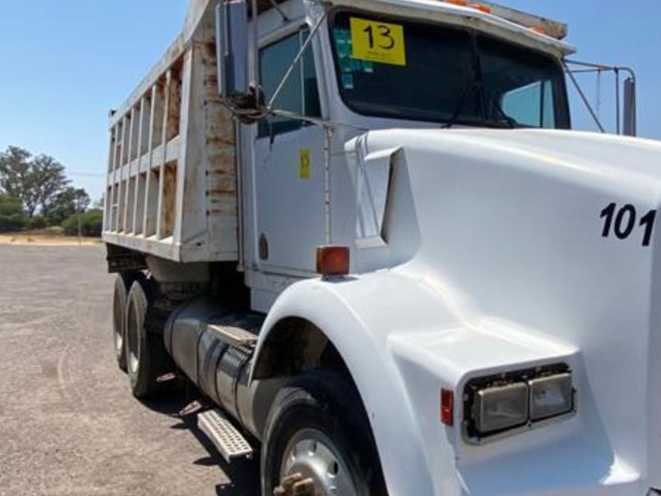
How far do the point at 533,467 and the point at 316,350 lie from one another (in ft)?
4.47

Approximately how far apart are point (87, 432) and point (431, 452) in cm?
452

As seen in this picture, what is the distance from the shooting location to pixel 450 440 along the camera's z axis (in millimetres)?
1975

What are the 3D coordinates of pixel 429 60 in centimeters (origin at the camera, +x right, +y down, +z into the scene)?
(54, -98, 370)

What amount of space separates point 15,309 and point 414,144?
12.2 m

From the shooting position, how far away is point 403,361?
2.20 m

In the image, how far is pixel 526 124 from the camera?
12.9 feet

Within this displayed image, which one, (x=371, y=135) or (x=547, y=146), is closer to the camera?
(x=547, y=146)

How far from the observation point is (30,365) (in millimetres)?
8661

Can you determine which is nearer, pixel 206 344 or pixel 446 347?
pixel 446 347

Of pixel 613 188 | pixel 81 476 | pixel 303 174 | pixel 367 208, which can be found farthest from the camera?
pixel 81 476

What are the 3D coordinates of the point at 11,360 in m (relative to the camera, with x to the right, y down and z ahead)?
(-3.51, 1.29, 9.02)

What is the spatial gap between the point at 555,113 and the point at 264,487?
2.65m

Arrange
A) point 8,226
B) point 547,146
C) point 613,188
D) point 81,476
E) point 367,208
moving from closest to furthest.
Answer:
point 613,188
point 547,146
point 367,208
point 81,476
point 8,226

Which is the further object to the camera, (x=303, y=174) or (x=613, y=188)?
(x=303, y=174)

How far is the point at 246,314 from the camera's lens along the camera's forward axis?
5.13 m

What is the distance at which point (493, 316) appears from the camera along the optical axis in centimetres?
243

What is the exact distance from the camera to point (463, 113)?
12.0ft

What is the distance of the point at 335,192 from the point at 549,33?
2228mm

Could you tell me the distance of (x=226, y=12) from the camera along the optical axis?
337 cm

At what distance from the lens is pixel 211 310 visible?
5.57m

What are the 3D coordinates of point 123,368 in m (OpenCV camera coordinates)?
(-2.11, 1.29, 8.19)

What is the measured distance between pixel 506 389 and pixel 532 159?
85 cm
